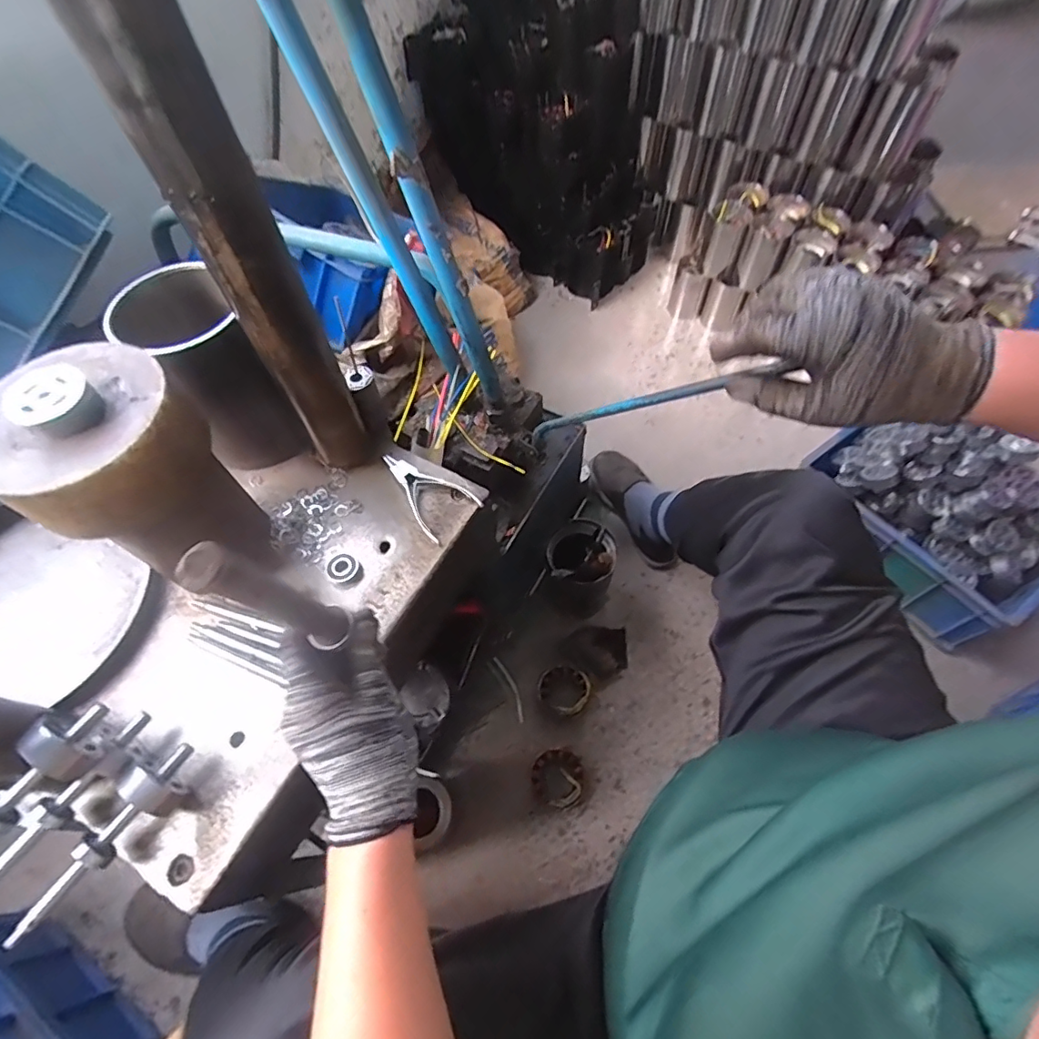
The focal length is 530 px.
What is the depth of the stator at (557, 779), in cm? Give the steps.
Opposite edges: (557, 748), (557, 810)
True size parallel to the image plane ≈ 9.9 cm
Size in the image = 810 - 748 = 62 px
Distance from the camera = focal length × true size / size in the image = 530 × 9.9 / 62 = 84.6 cm
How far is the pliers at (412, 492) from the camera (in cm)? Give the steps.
Opposite edges: (382, 456), (483, 505)
True size parallel to the image plane ≈ 12.8 cm
Size in the image = √((483 - 382)² + (505 - 456)²) = 112 px
Distance from the camera = focal length × true size / size in the image = 530 × 12.8 / 112 = 60.6 cm
